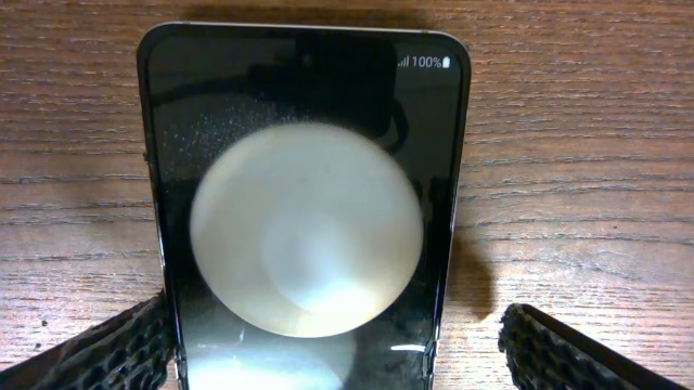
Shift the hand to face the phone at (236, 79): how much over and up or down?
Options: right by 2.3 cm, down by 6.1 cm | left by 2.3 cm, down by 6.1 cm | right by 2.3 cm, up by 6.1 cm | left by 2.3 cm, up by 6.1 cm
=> left by 2.3 cm, up by 6.1 cm
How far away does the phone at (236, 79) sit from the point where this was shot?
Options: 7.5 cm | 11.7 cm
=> 7.5 cm
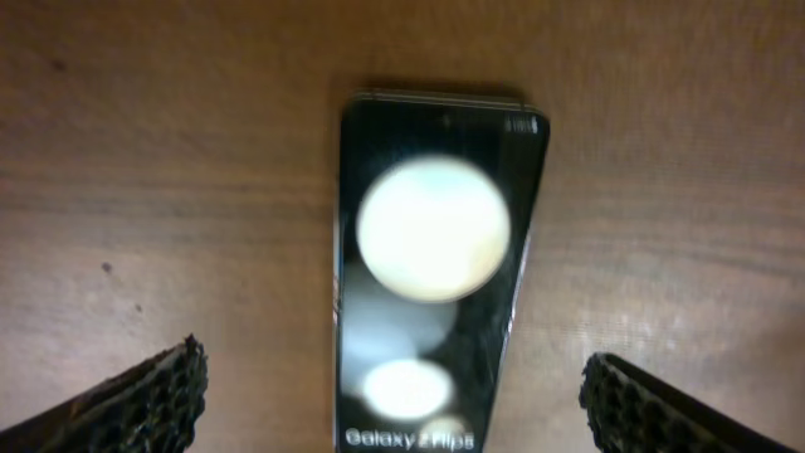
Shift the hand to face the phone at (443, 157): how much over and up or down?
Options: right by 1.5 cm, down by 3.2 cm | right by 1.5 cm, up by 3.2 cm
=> right by 1.5 cm, up by 3.2 cm
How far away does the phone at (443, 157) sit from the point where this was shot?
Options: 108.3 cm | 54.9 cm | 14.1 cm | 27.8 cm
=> 14.1 cm
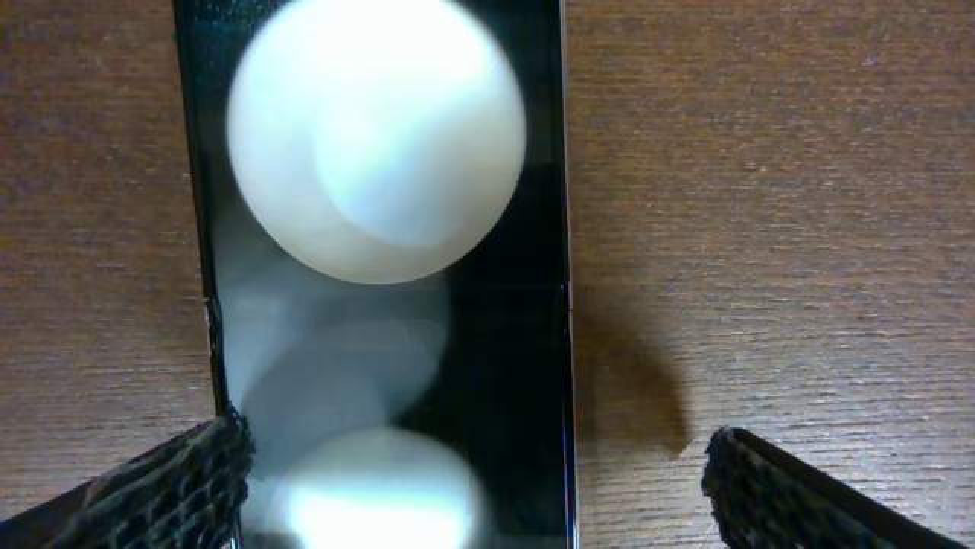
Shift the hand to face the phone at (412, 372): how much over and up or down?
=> left by 1.5 cm, up by 0.8 cm
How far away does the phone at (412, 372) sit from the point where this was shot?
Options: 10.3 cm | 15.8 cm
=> 10.3 cm
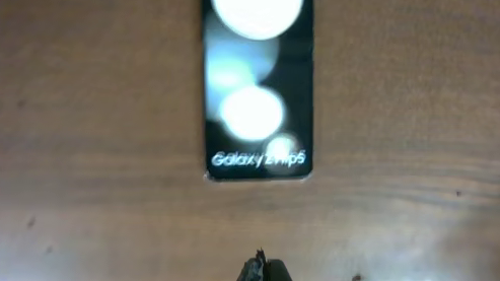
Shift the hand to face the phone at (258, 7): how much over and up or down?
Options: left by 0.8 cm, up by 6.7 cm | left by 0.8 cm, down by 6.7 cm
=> left by 0.8 cm, up by 6.7 cm
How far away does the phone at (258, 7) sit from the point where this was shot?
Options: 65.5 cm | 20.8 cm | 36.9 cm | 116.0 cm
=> 20.8 cm
